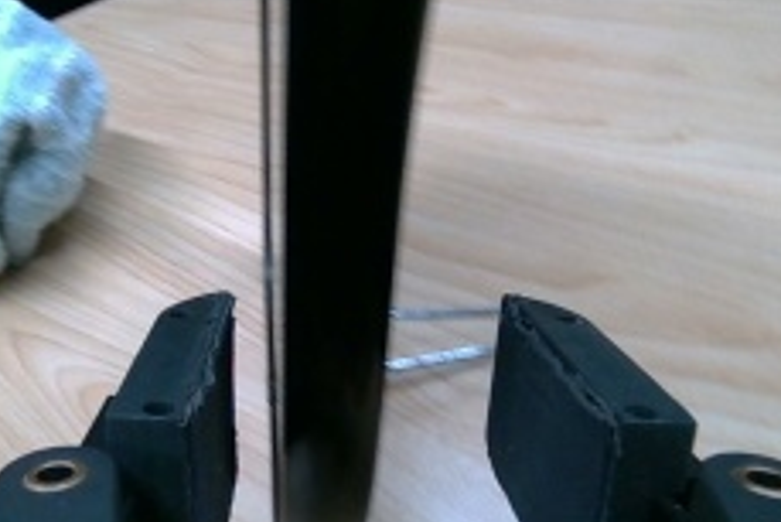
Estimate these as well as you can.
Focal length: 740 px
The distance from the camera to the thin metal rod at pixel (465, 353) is 21.6 cm.
